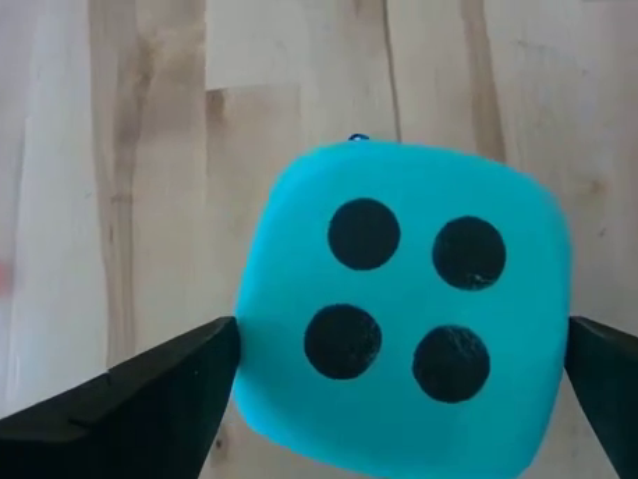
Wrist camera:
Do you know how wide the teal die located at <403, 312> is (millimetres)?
Around 76 mm
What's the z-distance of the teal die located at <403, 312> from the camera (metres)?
Around 0.101 m
